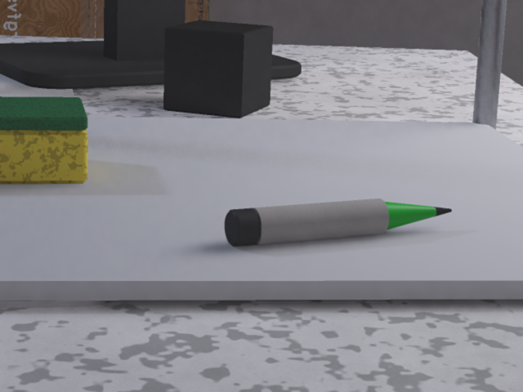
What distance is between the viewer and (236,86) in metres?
0.81

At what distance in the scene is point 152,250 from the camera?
0.49 m

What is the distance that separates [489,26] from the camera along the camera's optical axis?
0.76 meters

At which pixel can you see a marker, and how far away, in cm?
[321,220], 50.4 cm

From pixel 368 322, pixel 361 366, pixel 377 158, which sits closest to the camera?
pixel 361 366

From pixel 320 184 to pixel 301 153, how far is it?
0.233 feet

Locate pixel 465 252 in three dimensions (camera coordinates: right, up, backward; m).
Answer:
(0.079, -0.022, -0.502)

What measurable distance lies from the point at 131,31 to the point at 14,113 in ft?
1.25

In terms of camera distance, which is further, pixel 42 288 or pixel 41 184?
pixel 41 184

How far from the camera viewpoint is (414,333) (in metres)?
0.44

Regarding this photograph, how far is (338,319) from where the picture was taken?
0.45m

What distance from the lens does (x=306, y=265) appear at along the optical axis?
47.8cm

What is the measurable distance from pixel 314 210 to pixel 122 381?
5.62 inches

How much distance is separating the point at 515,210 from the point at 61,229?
0.656 ft

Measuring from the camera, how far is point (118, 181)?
595 millimetres

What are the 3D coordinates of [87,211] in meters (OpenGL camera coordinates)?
(-0.072, -0.006, -0.542)

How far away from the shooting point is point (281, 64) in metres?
0.97

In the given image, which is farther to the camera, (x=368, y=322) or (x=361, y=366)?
(x=368, y=322)
